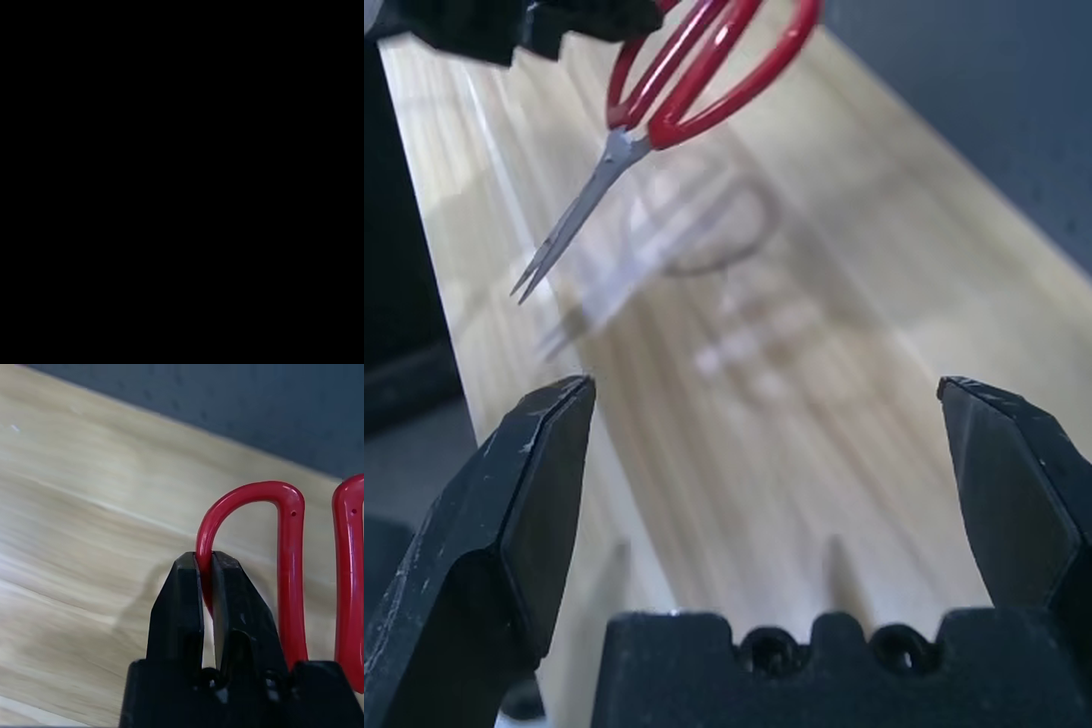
Which is nearer in depth, the surface at (x=289, y=390) or the red-handled metal scissors seen at (x=291, y=553)?
[1] the surface at (x=289, y=390) [2] the red-handled metal scissors seen at (x=291, y=553)

2

Is the surface at (x=154, y=482) less than 110 millimetres away from where the picture was taken?
[1] No [2] Yes

1

Can you tell how far the surface at (x=154, y=528) is from the camera?
[1] 143 millimetres [2] 341 millimetres [3] 221 millimetres [4] 92 millimetres

3

Depth of the surface at (x=261, y=542) from the viewer?
[1] 130 millimetres [2] 229 millimetres

2

How much more distant than the surface at (x=361, y=582) is the surface at (x=25, y=408)?
[1] 133 millimetres [2] 74 millimetres [3] 42 millimetres [4] 23 millimetres

1

Please determine how far apart the red-handled metal scissors seen at (x=291, y=553) and the surface at (x=25, y=408) are.
[1] 2052 millimetres [2] 243 millimetres [3] 495 millimetres [4] 1008 millimetres

2

At what distance from the camera does the surface at (x=214, y=559) appear?
[1] 70 millimetres [2] 40 millimetres [3] 121 millimetres

3

Find the distance between the surface at (x=154, y=482) and the surface at (x=214, y=559).
[1] 131 millimetres [2] 81 millimetres [3] 212 millimetres [4] 50 millimetres

1

